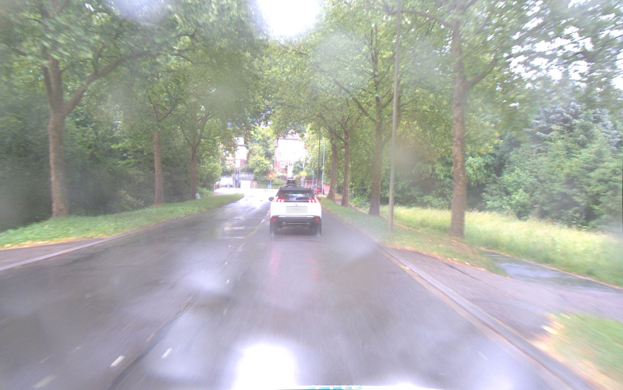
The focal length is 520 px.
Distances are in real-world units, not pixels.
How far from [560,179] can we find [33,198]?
36.2 m

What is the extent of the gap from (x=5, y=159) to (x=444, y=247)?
73.6 feet

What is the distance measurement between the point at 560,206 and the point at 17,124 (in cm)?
3644

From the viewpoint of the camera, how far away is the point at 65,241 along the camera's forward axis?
14300 millimetres

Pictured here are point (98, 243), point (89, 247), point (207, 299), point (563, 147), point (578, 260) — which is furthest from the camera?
point (563, 147)

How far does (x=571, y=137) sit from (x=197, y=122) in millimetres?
33446

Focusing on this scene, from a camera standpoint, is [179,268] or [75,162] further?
[75,162]

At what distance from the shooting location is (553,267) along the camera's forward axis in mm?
20102

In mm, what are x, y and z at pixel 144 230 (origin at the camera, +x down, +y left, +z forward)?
(1257, 5942, 18096)

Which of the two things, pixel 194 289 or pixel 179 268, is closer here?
pixel 194 289

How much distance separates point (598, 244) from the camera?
22.4m

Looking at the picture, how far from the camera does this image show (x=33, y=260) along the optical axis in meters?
10.5

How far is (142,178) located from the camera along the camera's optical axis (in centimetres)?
5070

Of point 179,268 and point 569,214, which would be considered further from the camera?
point 569,214

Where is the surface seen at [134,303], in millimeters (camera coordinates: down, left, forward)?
(1397, 2384, 6871)

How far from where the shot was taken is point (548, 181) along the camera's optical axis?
41.0 meters

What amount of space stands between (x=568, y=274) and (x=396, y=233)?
665cm

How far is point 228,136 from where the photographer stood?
184 feet

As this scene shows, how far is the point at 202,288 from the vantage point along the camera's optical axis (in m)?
7.95

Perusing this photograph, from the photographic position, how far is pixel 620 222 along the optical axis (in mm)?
30153

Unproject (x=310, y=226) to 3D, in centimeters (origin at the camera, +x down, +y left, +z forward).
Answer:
(108, 21, 1700)

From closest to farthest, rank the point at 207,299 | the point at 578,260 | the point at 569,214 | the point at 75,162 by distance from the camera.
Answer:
1. the point at 207,299
2. the point at 578,260
3. the point at 75,162
4. the point at 569,214

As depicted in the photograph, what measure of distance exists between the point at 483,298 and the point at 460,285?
38.0 inches
